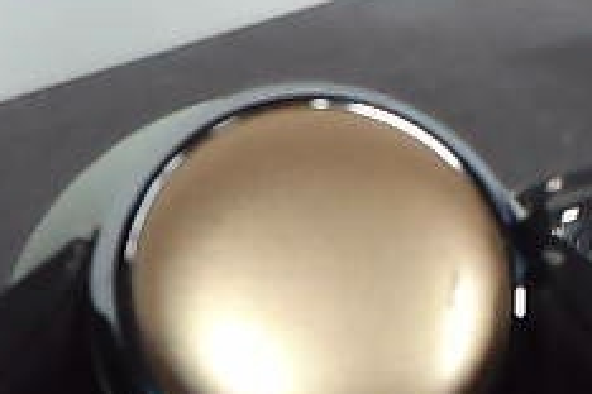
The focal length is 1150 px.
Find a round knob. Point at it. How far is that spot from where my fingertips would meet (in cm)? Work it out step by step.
Where the fingertips would meet: at (311, 261), depth ≈ 13.3 cm
Round knob: at (320, 274), depth ≈ 10.9 cm
Forward = object depth - fingertip depth = 10.9 - 13.3 = -2.4 cm
Right of the fingertips ≈ 0.1 cm
Down from the fingertips ≈ -0.4 cm
Straight-line distance = sqrt(forward^2 + right^2 + down^2) = sqrt((-2.4)^2 + 0.1^2 + (-0.4)^2) = 2.4 cm
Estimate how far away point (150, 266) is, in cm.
11.0
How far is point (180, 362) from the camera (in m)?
0.105
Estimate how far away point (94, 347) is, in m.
0.113
